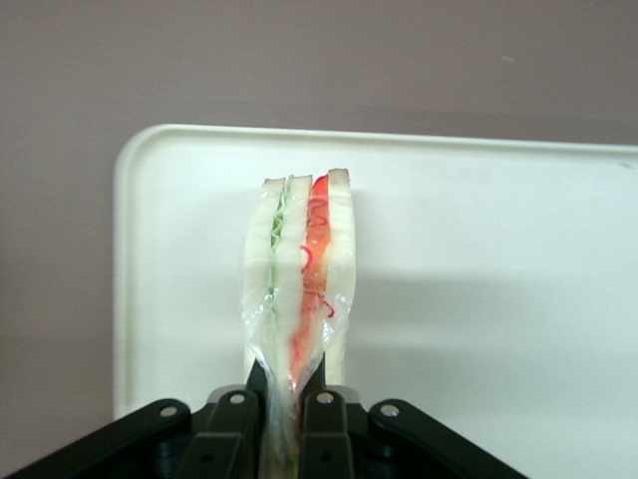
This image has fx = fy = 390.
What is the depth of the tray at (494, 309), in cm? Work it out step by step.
Real size ~ 17.5 cm
Opposite edges: (372, 402), (385, 135)
Size in the image = sqrt((385 - 372)**2 + (402 - 135)**2) = 267 px
Depth = focal length * real size / size in the image = 390 * 17.5 / 267 = 25.6 cm
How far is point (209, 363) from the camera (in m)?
0.255
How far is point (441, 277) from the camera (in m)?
0.252
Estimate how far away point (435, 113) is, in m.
0.248
